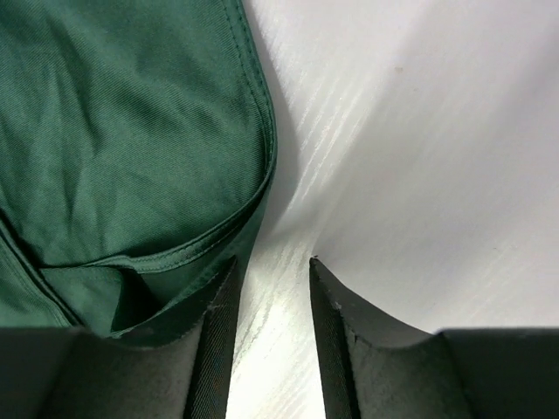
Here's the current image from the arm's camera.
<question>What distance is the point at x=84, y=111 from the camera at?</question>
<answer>13 cm, roughly.</answer>
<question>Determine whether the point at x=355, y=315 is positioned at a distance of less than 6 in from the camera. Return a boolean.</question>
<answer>true</answer>
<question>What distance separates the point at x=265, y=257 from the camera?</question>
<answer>Estimated at 16 cm.</answer>
